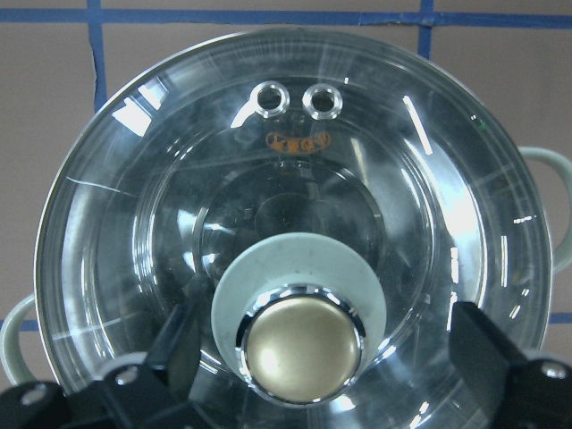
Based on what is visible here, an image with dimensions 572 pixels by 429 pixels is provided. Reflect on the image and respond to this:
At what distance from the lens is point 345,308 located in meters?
0.136

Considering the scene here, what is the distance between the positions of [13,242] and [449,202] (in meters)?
0.323

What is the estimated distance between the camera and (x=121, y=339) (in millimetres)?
201

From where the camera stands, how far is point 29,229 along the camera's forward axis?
1.071 ft

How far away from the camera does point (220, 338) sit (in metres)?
0.156

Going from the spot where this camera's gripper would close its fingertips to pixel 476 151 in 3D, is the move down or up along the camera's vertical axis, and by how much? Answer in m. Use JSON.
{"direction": "up", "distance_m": 0.066}

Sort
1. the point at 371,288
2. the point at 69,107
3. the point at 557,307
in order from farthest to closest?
the point at 557,307 → the point at 69,107 → the point at 371,288

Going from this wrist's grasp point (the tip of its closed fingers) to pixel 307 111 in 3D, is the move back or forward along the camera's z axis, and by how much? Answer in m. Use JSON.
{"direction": "forward", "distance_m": 0.027}

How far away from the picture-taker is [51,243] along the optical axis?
18.4 cm

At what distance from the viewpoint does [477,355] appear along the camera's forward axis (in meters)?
0.122

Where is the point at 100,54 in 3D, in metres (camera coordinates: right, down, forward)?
(-0.142, -0.117, 0.308)

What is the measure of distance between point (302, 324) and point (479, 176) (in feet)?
0.366

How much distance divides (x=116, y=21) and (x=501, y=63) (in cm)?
28.9

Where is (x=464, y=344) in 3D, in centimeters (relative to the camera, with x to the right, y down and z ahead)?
(5.4, 4.2, 13.2)

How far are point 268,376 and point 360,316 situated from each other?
0.037 metres

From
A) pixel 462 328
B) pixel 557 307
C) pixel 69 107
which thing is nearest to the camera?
pixel 462 328

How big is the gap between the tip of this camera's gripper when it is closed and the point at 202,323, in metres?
0.066

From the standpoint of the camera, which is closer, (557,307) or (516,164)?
(516,164)

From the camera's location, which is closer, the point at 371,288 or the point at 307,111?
the point at 371,288

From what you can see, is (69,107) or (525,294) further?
(69,107)

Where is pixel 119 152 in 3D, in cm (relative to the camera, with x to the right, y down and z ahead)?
(-7.7, -2.7, 18.5)

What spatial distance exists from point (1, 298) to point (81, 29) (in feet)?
0.723

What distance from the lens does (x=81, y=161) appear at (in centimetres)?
18.2

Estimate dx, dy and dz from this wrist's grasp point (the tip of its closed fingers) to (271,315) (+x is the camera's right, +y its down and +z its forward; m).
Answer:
(-0.019, -0.006, -0.025)

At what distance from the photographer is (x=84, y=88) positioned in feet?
1.022

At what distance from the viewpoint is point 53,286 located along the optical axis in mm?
187

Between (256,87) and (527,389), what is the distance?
14.8 cm
